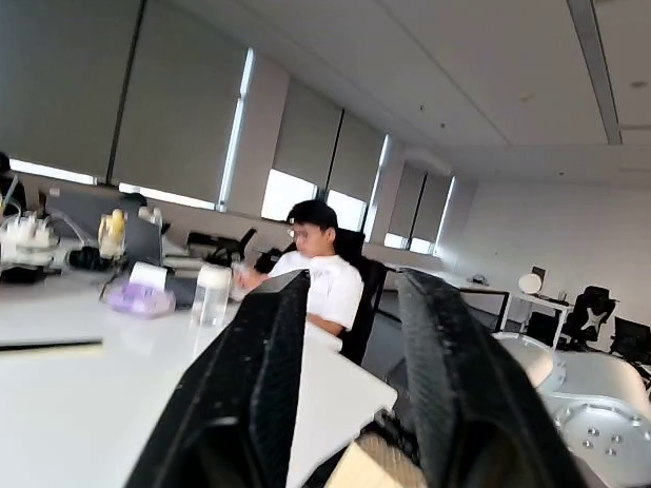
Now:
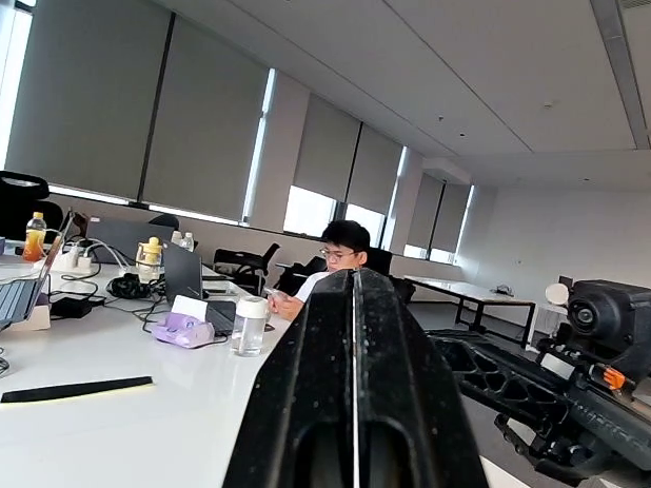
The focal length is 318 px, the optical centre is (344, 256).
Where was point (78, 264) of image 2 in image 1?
[35, 236]
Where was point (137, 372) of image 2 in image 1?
[86, 335]
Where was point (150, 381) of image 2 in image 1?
[99, 343]
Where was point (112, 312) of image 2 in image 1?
[68, 282]
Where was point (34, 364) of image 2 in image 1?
out of view
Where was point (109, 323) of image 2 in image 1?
[63, 291]
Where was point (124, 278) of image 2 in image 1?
[83, 251]
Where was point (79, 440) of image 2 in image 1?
[16, 393]
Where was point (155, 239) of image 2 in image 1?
[118, 212]
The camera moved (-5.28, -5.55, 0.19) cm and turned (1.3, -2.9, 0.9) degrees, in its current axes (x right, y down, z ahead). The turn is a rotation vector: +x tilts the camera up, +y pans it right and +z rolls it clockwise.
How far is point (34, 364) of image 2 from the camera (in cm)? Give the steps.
Match in image 1: out of view, so can't triangulate
Depth ≈ 61.6 cm
